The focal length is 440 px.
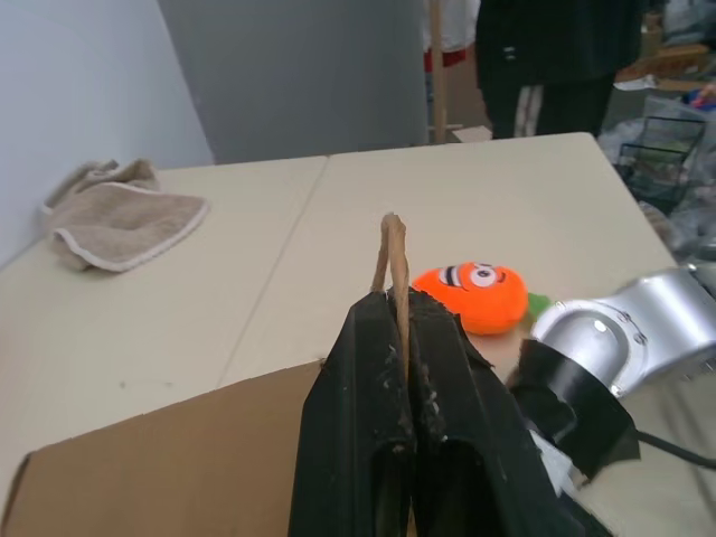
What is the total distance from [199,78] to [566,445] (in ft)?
3.146

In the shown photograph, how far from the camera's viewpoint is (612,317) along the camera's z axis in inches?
9.11

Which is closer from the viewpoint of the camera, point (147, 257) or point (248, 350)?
point (248, 350)

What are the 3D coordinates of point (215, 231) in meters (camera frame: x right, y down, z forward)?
(-0.182, -0.051, 0.563)

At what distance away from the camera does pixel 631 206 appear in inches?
18.07

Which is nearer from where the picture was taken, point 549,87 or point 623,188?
point 623,188

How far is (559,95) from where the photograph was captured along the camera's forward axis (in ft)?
2.897

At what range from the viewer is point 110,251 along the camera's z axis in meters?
0.525

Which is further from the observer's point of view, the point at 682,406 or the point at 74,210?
the point at 74,210

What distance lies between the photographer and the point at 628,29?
86.4 cm

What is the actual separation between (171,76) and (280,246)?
0.589 m

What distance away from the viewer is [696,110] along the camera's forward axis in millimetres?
1285

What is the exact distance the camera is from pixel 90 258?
0.505m

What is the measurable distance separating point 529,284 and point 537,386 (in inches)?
7.05

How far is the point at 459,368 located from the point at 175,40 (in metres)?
1.014

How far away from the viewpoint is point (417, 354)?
68 millimetres

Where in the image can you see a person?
[559,55]

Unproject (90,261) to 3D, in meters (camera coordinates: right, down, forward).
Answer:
(-0.308, -0.012, 0.504)
